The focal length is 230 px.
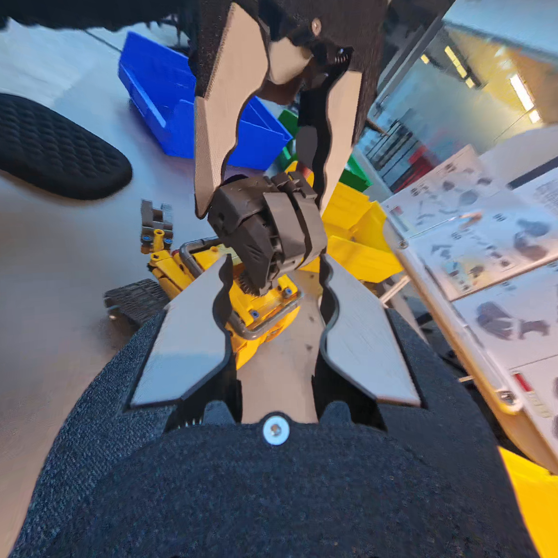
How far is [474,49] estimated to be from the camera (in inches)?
151.70

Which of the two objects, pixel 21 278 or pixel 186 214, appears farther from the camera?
pixel 186 214

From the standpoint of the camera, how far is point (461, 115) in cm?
388.4

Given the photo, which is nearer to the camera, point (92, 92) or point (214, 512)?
point (214, 512)

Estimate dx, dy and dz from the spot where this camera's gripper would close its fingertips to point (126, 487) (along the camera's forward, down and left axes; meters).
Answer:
(-0.109, 0.053, 0.028)

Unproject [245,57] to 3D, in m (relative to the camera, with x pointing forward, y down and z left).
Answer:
(0.117, -0.111, 0.017)

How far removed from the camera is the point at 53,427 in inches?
6.72

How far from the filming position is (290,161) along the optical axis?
0.603m

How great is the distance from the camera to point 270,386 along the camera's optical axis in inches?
10.98

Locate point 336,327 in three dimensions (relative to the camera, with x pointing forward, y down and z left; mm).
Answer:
(83, 17, -21)

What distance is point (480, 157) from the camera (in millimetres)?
316

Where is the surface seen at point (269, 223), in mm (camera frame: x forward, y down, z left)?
(145, -34, 6)

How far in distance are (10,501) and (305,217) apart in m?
0.257

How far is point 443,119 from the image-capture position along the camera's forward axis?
412.9 centimetres

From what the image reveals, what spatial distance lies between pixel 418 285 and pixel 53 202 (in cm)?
45.1

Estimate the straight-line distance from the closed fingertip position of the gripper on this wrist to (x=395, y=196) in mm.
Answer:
298

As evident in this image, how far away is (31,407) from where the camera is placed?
17.1cm

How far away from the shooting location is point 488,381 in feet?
0.749

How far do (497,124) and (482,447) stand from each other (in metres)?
5.233

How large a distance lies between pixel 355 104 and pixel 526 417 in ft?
1.011

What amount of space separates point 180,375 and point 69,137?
16.23 inches

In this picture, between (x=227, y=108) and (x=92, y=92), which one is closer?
(x=227, y=108)

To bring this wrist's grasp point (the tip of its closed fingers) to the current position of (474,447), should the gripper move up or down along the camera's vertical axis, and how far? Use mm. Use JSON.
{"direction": "down", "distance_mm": 52}

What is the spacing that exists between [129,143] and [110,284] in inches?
11.42

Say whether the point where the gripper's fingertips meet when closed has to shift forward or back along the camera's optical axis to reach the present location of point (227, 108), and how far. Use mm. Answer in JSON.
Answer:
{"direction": "back", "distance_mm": 28}

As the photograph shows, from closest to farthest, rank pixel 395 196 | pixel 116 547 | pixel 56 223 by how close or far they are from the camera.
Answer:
1. pixel 116 547
2. pixel 56 223
3. pixel 395 196

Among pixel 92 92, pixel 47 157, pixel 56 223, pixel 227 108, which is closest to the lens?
pixel 227 108
